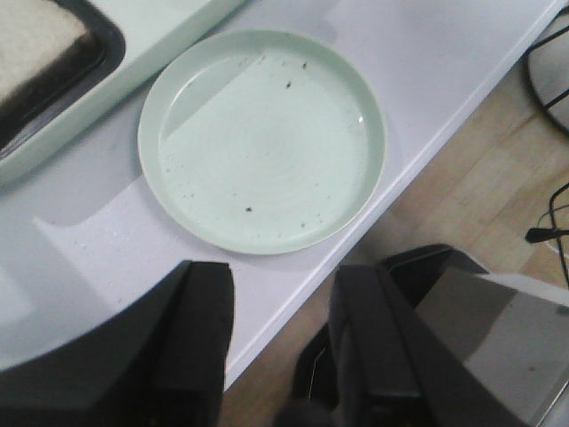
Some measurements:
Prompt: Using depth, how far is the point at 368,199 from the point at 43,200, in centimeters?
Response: 24.3 centimeters

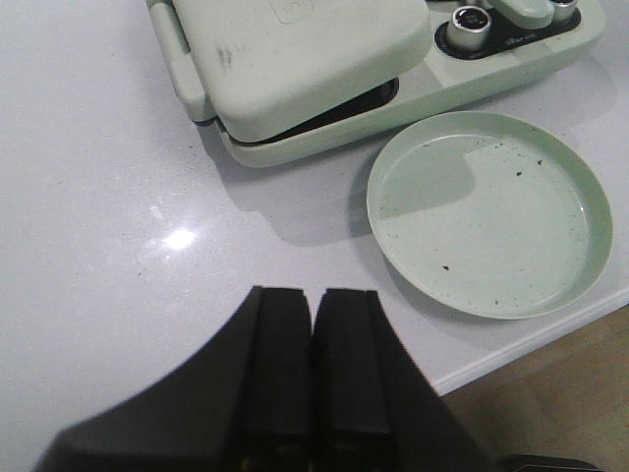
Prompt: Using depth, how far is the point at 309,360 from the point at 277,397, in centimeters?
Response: 1.2 centimeters

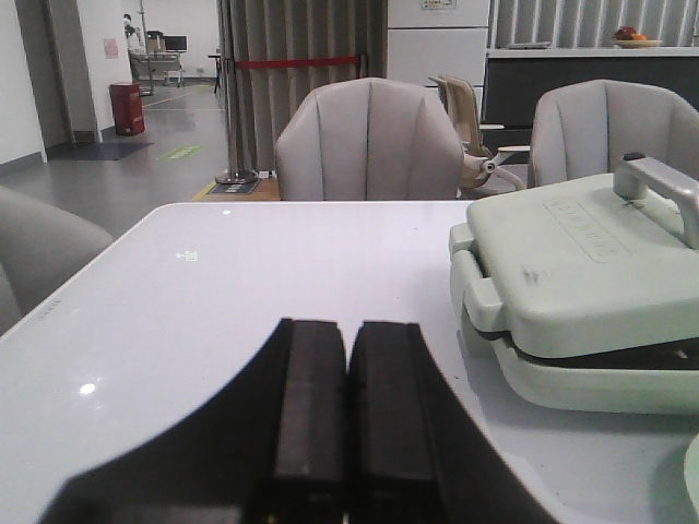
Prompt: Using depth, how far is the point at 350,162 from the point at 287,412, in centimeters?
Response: 141.8 centimeters

